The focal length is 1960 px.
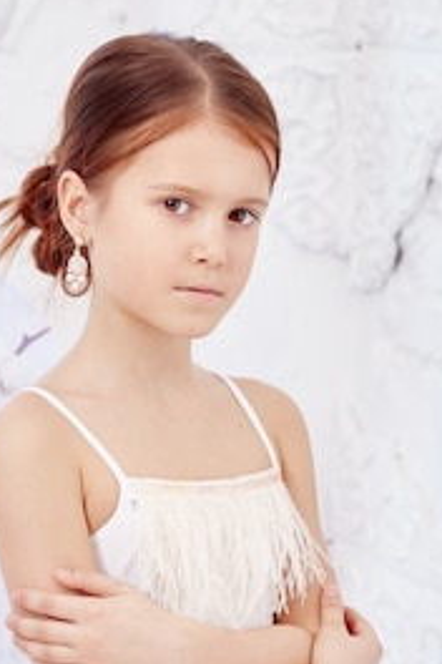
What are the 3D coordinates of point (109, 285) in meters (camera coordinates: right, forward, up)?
(-0.09, 1.56, 0.04)

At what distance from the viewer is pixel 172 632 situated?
1478 mm

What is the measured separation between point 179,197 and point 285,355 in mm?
887

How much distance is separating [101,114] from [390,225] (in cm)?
74

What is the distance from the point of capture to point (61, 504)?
4.92ft

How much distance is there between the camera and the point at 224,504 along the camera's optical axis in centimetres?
158

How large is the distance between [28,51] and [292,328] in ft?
1.89

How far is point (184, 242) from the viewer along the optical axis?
1.51 meters

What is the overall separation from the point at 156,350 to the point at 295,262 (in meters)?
0.80

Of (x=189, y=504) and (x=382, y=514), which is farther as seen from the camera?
(x=382, y=514)

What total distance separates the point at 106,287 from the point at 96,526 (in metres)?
0.19

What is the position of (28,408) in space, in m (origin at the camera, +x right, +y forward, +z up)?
(-0.15, 1.53, -0.06)

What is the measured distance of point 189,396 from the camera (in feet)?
5.37

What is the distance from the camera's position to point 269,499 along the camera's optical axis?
1626mm

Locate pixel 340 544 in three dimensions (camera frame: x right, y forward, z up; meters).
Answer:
(0.14, 2.35, -0.26)

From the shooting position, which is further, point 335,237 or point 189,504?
point 335,237

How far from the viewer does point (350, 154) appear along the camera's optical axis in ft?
7.79

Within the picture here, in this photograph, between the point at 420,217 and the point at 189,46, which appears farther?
the point at 420,217

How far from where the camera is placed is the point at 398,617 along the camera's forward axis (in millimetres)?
2177

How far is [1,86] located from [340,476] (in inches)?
29.0

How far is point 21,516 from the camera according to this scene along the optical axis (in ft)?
4.89
